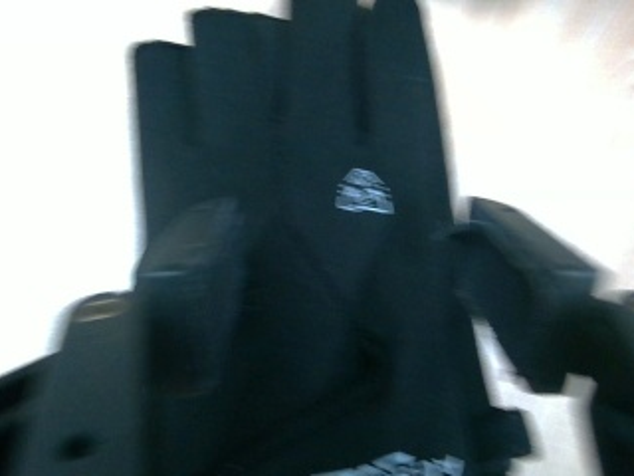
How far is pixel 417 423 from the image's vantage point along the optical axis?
0.112 meters

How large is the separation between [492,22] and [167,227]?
0.162 metres

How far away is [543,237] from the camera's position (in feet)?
0.279

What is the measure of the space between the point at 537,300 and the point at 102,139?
148mm

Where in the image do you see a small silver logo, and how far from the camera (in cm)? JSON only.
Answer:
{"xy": [363, 189], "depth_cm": 14.4}

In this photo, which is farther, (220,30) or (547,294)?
(220,30)

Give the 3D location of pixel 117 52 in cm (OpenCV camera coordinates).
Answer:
(-7.8, -7.3, 16.8)

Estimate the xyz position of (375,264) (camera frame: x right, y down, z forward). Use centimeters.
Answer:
(1.8, 0.8, 13.2)

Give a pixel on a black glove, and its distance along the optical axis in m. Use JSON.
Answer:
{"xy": [317, 199], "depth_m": 0.140}

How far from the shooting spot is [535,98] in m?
0.175

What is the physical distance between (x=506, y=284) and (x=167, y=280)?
63 mm

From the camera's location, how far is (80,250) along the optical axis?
0.463 feet

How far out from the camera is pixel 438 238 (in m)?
0.139

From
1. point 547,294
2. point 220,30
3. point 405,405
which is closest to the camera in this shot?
point 547,294

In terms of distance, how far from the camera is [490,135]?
167 mm

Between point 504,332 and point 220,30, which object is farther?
point 220,30

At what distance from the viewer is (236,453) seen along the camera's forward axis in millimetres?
104

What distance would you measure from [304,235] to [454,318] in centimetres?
5.1

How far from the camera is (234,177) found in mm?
139
